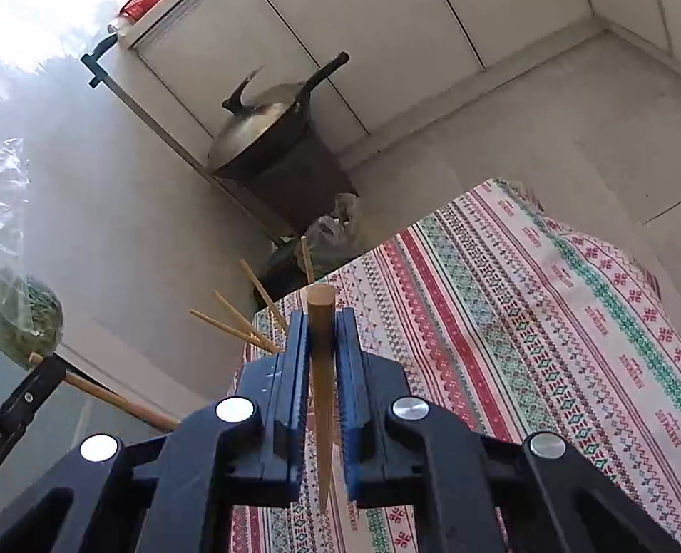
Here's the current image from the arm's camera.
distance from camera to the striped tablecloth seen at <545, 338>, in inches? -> About 16.7 in
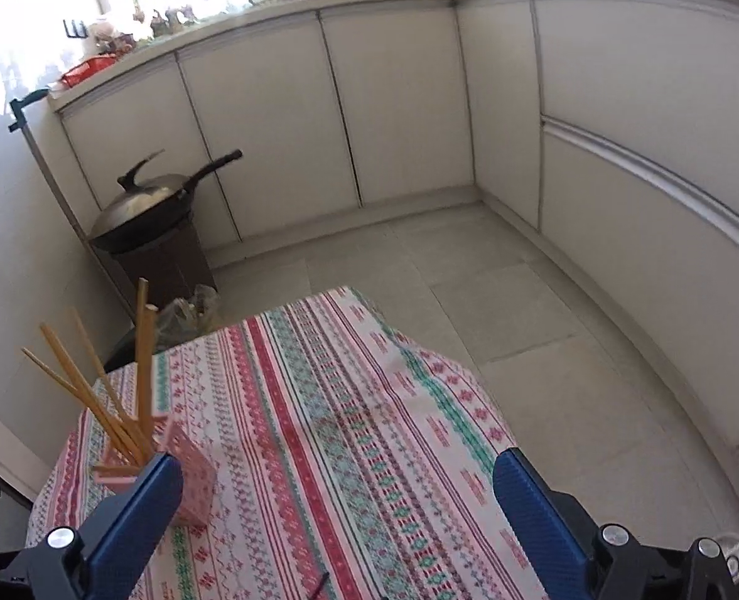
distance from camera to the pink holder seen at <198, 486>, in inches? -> About 12.6 in
